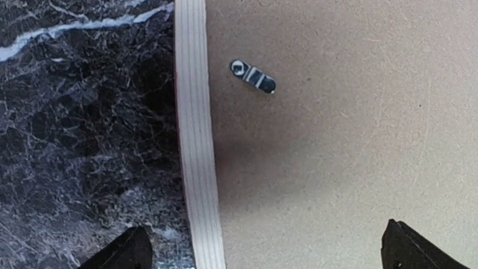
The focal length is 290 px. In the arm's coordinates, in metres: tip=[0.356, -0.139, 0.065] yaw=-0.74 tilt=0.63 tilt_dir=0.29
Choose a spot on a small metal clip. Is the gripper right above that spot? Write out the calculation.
Small metal clip: at (246, 72)
Where the gripper would land: (235, 211)
Error right in the image ≈ 0.007 m
Error up in the image ≈ 0.068 m
Image right, in the arm's axes = (cos(yaw), sin(yaw)) = (cos(-0.74), sin(-0.74)) = (0.738, -0.674)
Image up, in the arm's axes = (-sin(yaw), cos(yaw)) = (0.674, 0.738)
Move = error right · image right + error up · image up = 0.007 · (0.738, -0.674) + 0.068 · (0.674, 0.738) = (0.051, 0.045) m
Target = tip + move = (0.356, -0.139) + (0.051, 0.045) = (0.407, -0.094) m
Length of the move = √(0.051² + 0.045²) = 0.068 m
Lined up (within 0.02 m)? 0.068 ≥ 0.02, so no
